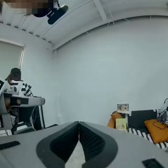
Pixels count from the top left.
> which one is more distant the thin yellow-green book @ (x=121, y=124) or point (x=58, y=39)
point (x=58, y=39)
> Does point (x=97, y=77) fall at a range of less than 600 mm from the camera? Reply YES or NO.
NO
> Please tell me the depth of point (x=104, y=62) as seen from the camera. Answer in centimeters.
144.0 cm
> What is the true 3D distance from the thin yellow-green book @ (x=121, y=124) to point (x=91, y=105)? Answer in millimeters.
730 mm
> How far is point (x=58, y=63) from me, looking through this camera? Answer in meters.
2.180 m
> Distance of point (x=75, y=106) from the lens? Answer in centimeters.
169.1 cm
